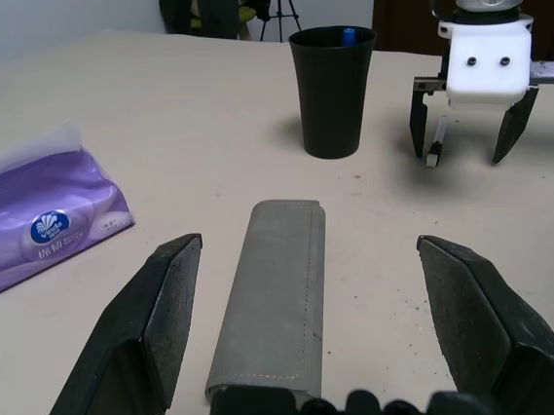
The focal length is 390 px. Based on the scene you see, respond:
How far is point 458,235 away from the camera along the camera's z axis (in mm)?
292

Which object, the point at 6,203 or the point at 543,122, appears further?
the point at 543,122

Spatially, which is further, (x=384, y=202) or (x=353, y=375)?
(x=384, y=202)

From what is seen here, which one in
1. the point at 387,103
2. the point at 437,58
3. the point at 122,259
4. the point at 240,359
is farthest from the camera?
the point at 437,58

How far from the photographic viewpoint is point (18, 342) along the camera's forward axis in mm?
240

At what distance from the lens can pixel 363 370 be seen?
21.2 centimetres

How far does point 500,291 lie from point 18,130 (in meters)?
0.60

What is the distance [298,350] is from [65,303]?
171 mm

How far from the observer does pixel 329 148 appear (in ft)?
1.27

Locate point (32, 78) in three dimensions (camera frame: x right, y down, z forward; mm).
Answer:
(-473, -250, 721)

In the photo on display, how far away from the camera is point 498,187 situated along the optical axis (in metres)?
0.34

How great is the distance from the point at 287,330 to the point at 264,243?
71 mm

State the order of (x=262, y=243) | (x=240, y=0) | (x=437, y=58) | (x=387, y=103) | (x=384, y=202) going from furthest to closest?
(x=240, y=0), (x=437, y=58), (x=387, y=103), (x=384, y=202), (x=262, y=243)

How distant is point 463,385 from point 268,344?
0.13 metres

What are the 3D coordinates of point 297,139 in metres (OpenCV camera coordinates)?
(0.023, -0.078, 0.437)

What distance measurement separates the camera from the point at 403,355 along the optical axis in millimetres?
217

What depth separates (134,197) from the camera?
365mm

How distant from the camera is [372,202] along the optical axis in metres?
0.33

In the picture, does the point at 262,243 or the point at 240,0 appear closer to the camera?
the point at 262,243

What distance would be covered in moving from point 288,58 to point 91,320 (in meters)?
0.58

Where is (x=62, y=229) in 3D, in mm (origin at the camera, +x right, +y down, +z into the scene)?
(-161, 16, 282)

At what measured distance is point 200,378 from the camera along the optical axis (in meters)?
0.21

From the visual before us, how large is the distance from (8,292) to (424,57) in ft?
2.17
